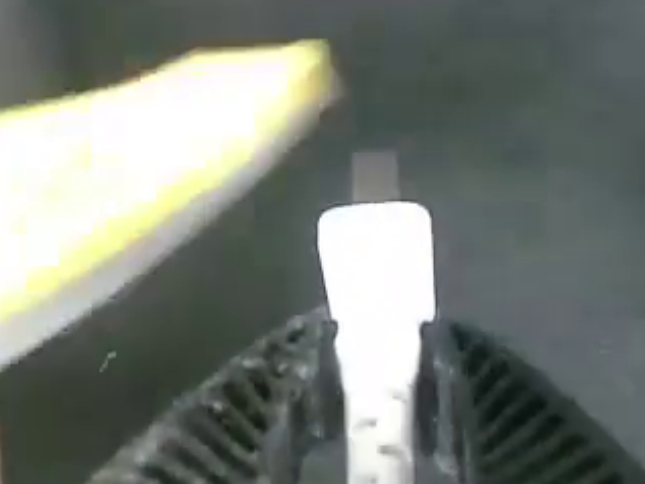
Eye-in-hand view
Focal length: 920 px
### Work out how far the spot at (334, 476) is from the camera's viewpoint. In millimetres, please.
About 241mm from the camera.

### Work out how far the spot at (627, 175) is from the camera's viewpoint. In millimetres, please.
About 197mm from the camera.

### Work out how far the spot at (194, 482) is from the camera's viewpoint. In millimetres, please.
About 101mm from the camera.

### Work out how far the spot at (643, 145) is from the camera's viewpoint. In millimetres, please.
About 193mm from the camera.

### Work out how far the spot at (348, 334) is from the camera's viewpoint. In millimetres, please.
About 131mm from the camera.

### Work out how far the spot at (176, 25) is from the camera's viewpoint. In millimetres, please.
About 198mm from the camera.

